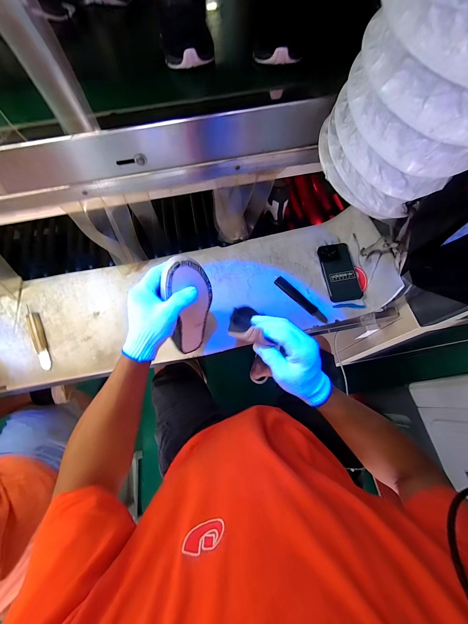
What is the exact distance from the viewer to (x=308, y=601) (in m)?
0.168

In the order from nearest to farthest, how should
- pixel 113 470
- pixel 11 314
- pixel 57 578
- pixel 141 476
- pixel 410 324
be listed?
1. pixel 57 578
2. pixel 113 470
3. pixel 410 324
4. pixel 11 314
5. pixel 141 476

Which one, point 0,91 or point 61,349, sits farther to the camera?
point 61,349

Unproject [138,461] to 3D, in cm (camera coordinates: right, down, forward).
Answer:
(-44.7, 69.9, 109.4)

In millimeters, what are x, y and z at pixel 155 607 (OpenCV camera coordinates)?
(-62, 231, 184)

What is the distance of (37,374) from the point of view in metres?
0.568

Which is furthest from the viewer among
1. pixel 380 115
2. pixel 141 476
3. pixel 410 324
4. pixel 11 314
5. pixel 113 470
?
pixel 141 476

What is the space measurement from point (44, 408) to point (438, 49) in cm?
106.8

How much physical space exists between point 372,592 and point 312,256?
0.611m

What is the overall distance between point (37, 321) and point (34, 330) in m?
0.026

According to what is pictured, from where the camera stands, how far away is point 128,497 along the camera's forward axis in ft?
3.339

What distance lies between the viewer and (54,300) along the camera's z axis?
25.42 inches

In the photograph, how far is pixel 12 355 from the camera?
1.945 feet

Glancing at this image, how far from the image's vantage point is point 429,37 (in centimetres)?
20.4

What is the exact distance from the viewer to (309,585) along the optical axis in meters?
0.178

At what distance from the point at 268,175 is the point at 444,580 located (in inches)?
23.87

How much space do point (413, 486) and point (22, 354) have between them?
0.865 m

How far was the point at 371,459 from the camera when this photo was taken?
0.401 metres

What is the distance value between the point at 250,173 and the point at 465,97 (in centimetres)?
34.4

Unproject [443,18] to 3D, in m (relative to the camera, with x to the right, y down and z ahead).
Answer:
(0.174, -0.243, 0.194)

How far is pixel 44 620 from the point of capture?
0.601 feet

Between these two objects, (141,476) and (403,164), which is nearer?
(403,164)
